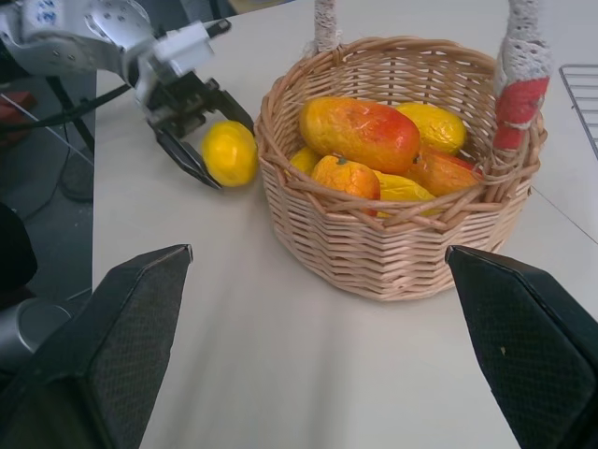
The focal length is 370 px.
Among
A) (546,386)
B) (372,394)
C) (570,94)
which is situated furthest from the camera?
(570,94)

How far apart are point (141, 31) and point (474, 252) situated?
0.324 m

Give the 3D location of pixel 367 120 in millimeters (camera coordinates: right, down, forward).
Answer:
(55, -77, 274)

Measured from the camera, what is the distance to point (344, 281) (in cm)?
27.2

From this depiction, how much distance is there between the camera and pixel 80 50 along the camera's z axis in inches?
12.30

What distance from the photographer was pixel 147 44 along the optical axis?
0.998 ft

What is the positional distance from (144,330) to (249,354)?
0.668 ft

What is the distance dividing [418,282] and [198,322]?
6.46 inches

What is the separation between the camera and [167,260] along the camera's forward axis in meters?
0.085

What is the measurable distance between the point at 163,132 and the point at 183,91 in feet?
0.129

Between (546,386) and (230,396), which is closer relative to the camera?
(546,386)

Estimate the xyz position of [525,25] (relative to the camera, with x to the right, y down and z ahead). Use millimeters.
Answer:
(96, -82, 151)

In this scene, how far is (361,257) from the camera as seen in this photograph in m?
0.242

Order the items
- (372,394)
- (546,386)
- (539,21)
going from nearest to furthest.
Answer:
(546,386) → (539,21) → (372,394)

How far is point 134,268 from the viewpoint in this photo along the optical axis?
2.92 inches

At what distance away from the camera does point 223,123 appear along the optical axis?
31.1cm

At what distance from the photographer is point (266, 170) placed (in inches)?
9.53

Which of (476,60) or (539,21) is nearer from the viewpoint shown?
(539,21)

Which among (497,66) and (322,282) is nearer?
(497,66)

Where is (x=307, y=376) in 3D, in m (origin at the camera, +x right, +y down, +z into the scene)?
(0.009, 0.102, 0.247)

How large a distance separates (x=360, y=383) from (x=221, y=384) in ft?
0.306

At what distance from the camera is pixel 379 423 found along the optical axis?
0.734ft

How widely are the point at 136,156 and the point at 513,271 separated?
422 millimetres
